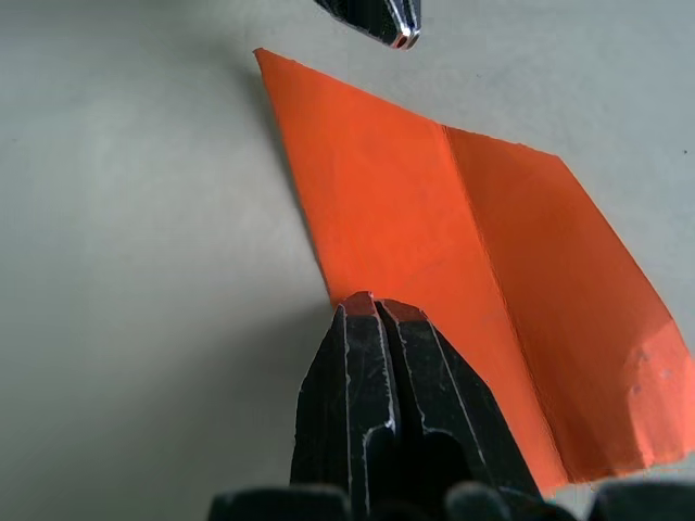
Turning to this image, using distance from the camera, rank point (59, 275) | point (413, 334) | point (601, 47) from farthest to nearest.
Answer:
point (601, 47) > point (59, 275) > point (413, 334)

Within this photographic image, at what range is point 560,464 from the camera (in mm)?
93

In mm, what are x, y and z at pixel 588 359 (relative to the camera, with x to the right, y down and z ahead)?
(57, 24, 100)

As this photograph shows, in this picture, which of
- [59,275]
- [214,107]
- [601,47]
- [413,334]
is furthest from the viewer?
[601,47]

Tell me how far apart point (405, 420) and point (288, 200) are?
7.1 centimetres

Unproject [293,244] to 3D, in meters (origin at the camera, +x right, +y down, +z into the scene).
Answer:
(-0.014, -0.003, 0.112)

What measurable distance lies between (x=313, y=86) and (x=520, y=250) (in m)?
0.080

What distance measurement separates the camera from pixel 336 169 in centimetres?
12.2

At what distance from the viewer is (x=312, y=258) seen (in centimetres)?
11.1

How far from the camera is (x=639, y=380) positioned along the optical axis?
9.5 centimetres

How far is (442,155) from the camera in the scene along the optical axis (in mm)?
135

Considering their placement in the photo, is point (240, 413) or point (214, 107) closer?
point (240, 413)

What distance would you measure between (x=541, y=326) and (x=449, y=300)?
0.024 meters

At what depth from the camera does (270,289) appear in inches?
4.15

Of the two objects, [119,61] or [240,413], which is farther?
[119,61]

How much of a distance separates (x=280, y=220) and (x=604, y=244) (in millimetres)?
89

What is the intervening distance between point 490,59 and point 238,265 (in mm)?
117

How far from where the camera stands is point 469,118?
5.43 inches

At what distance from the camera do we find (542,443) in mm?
94

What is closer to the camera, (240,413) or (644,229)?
(240,413)

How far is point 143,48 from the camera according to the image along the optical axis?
133mm

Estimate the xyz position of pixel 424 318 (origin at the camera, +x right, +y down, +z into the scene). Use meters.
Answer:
(0.015, 0.012, 0.081)

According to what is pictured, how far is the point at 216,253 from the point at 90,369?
3.8cm
